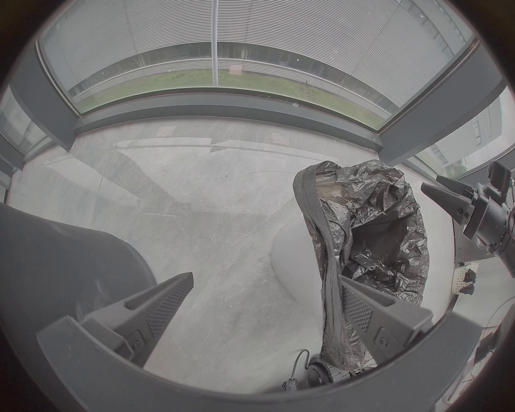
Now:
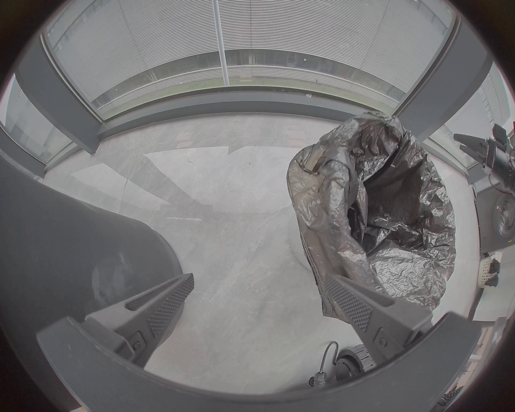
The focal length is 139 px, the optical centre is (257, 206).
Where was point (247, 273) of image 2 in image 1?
[221, 290]
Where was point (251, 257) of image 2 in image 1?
[225, 274]
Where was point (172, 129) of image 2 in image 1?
[149, 130]
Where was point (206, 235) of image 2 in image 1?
[180, 251]
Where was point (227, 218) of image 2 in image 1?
[202, 234]
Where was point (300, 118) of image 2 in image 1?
[284, 128]
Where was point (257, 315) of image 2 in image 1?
[231, 327]
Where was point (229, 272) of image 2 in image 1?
[204, 288]
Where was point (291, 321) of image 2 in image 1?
[264, 332]
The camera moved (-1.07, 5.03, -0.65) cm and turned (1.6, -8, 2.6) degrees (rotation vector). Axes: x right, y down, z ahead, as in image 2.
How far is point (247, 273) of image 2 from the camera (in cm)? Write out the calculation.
Same point in image 1: (221, 290)
Lens distortion: too large to triangulate
Depth by eye ≈ 29.3 cm
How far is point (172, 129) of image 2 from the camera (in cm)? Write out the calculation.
Same point in image 1: (149, 130)
Lens distortion: too large to triangulate
Depth by eye ≈ 40.8 cm
